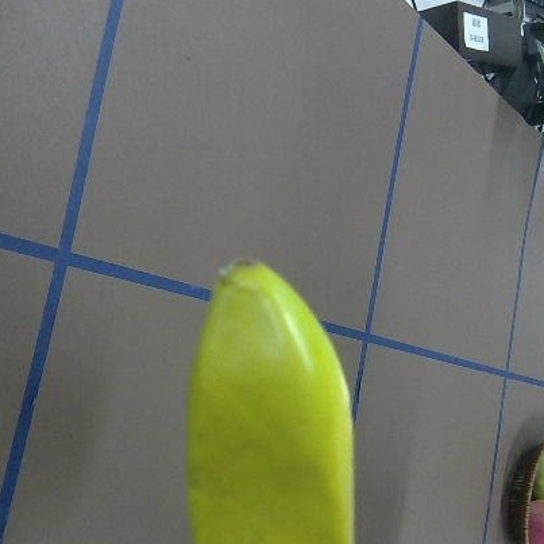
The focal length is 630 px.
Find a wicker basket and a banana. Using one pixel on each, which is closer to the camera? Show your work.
Wicker basket: at (524, 477), depth ~ 100.5 cm
Banana: at (269, 433), depth ~ 12.5 cm
Depths: 12.5 < 100.5
Answer: banana
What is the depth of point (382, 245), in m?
0.731
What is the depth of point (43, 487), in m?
0.447
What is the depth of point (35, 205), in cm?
43.4
